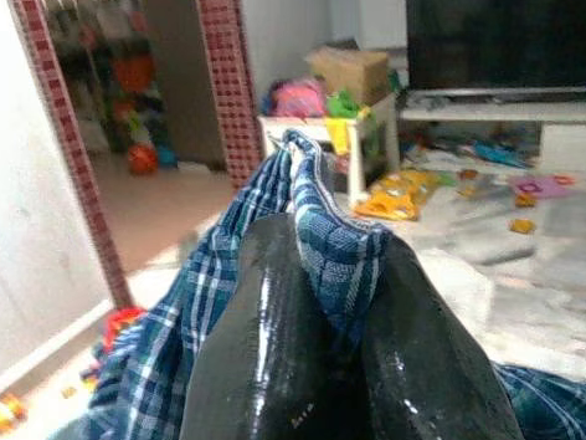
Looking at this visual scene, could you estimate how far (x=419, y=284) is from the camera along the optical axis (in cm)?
6.6

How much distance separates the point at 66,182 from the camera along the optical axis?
1329 mm

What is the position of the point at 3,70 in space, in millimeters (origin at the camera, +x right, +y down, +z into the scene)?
(-687, -354, 1178)

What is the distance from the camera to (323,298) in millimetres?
64

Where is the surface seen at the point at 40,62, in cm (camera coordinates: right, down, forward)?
(-62.6, -38.9, 123.4)

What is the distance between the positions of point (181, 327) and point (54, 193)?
1.329 metres

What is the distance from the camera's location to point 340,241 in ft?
0.209

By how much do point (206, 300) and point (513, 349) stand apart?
4.121 ft

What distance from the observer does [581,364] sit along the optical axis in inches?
45.01

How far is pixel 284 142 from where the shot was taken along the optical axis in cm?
12.8

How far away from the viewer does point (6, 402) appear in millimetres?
1198

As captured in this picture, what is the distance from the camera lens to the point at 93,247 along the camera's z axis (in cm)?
140.9

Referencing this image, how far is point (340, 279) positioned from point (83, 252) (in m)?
1.448

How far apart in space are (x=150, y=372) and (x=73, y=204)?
4.459ft

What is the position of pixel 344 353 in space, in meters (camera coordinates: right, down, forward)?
(0.006, 0.017, 0.064)

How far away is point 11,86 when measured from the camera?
1.197m
